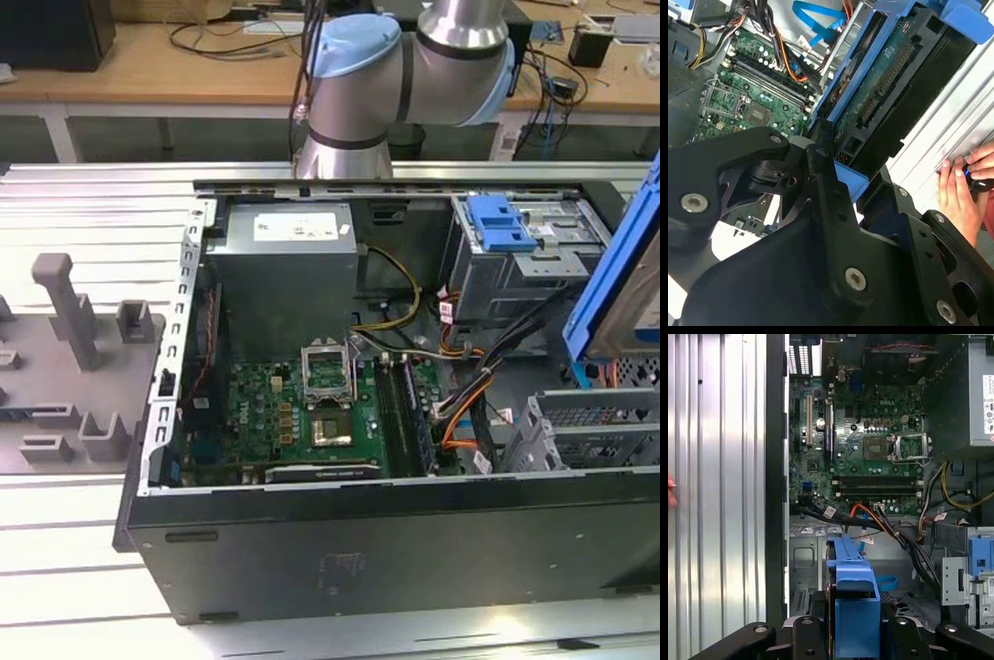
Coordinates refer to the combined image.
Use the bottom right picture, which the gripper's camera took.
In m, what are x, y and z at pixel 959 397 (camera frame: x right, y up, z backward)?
(0.181, 0.140, -0.376)

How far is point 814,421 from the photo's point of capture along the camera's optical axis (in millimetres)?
484

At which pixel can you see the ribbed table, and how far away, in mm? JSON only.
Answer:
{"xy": [712, 470], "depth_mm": 491}

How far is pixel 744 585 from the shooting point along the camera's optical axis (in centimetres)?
48.3

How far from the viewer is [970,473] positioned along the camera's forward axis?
50.5 cm

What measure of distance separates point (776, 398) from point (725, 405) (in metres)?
0.223

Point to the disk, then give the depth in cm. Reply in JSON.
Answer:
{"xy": [854, 595], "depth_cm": 12.6}

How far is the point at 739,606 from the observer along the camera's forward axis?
0.481 m

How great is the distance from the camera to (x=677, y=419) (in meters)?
0.492

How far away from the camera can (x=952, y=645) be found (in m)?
0.103

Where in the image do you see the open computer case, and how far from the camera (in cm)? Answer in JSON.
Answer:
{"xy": [776, 470], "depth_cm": 32.0}

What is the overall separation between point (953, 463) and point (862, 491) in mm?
183

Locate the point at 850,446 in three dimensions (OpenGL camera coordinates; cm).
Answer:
(3.5, 9.1, -48.6)

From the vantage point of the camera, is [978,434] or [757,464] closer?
[978,434]

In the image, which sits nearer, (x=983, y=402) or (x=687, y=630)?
(x=983, y=402)

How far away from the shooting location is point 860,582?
12.5 cm

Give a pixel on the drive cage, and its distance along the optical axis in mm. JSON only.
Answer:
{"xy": [986, 606], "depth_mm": 340}

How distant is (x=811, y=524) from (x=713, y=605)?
0.230 meters

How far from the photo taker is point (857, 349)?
39.0cm

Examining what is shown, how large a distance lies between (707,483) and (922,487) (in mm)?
387
